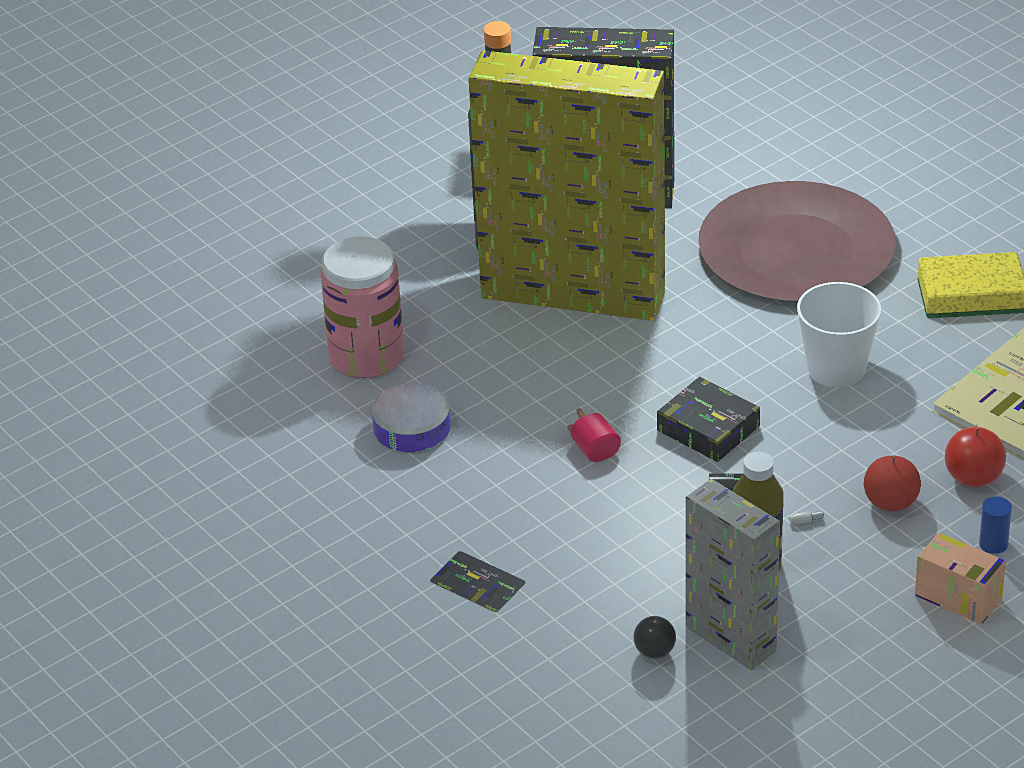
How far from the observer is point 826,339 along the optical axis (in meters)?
3.231

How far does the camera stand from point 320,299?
3442 mm

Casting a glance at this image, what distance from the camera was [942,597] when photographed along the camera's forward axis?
300.9cm

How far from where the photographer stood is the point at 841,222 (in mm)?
3506

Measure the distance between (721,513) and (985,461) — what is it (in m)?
0.383

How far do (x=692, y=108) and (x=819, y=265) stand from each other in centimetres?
35.5

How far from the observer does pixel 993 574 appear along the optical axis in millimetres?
2973

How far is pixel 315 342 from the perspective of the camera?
3.382m

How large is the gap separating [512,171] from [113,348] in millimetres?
504

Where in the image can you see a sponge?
(971, 285)

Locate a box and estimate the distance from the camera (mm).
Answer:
[731,573], 2902 mm

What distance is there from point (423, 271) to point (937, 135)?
671mm

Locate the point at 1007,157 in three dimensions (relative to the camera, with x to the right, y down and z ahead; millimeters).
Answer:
(602, -275, 3602)

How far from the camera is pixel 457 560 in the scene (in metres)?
3.098

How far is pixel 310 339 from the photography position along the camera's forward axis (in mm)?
3387

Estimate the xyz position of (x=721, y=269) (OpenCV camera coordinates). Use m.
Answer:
(0.242, -0.132, 3.432)

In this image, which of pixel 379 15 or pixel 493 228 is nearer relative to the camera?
pixel 493 228

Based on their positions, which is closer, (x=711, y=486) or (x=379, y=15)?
(x=711, y=486)

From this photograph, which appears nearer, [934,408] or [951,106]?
[934,408]
